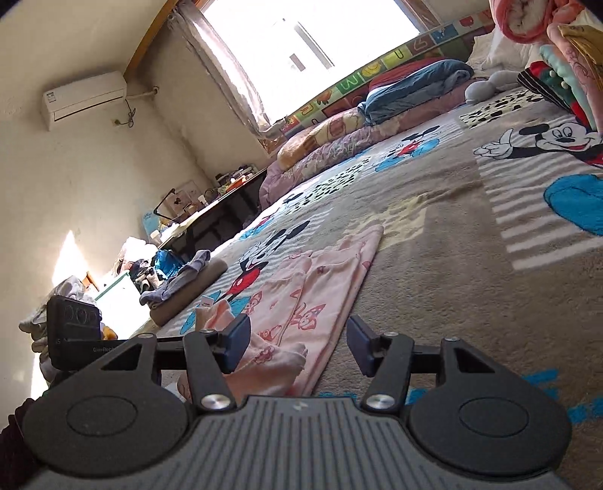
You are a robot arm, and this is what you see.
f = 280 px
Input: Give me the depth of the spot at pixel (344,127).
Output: Around 52 in
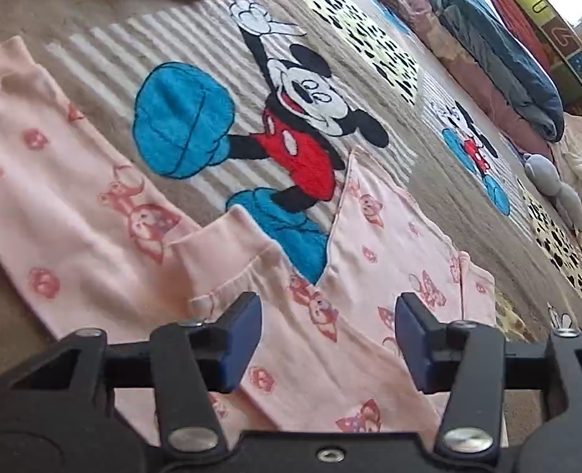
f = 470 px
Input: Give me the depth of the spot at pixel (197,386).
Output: Around 3 in
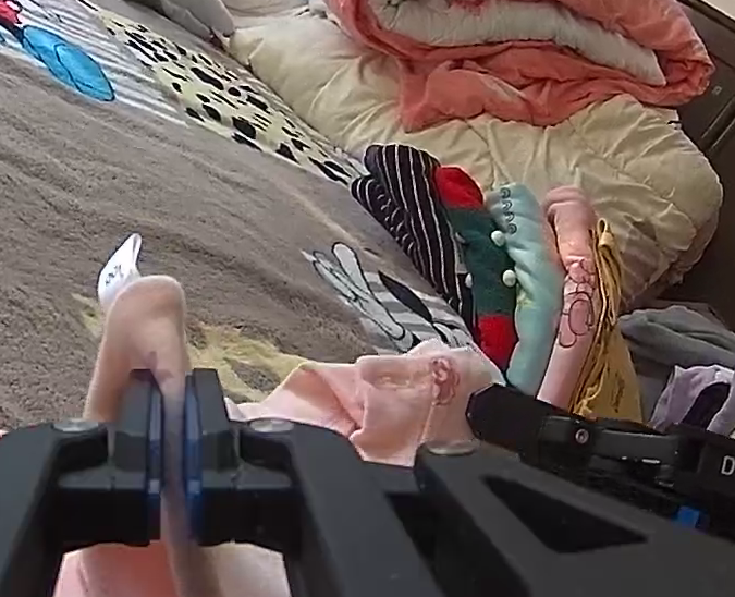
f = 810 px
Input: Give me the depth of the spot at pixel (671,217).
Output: Around 40 in
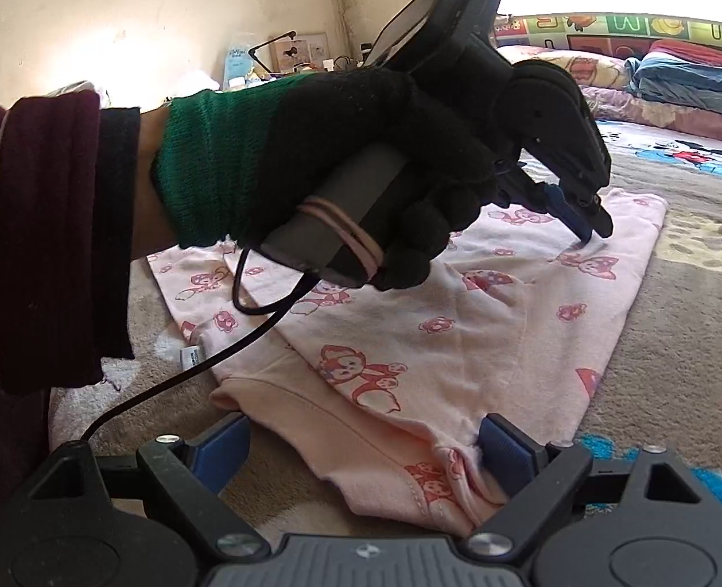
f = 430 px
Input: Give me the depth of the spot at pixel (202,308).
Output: Around 11 in
